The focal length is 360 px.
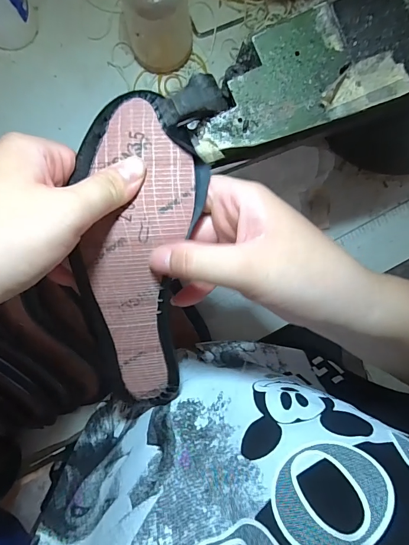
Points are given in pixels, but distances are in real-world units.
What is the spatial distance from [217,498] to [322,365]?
6.60 inches

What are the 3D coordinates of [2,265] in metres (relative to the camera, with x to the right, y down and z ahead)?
(-0.086, -0.003, 0.152)

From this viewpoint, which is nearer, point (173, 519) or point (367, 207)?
point (173, 519)

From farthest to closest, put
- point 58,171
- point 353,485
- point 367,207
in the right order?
point 367,207
point 58,171
point 353,485

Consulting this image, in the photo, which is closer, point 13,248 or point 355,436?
point 13,248

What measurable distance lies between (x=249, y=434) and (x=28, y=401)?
10.14 inches

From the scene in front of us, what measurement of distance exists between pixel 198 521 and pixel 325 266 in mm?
158

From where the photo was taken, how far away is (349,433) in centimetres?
20.5

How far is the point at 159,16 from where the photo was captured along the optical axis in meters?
0.31

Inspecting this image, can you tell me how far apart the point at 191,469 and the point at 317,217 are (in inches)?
11.68

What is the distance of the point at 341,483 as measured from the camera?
177 mm

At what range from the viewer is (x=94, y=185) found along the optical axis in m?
0.18

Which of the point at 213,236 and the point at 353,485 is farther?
the point at 213,236

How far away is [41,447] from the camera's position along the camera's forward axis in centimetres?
40.6

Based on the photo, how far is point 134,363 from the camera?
0.861 feet

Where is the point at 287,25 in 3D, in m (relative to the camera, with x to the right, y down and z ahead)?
(0.051, -0.152, 0.221)

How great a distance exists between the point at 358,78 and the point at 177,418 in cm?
26.6

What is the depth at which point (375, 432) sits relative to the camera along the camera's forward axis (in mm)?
209

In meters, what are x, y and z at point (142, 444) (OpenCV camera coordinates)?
(-0.045, 0.124, 0.259)

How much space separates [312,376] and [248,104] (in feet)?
0.78

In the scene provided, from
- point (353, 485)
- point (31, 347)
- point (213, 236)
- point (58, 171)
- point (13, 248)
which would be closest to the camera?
point (13, 248)

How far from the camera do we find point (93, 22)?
0.38 metres

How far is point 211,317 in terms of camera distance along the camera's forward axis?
44.2 cm
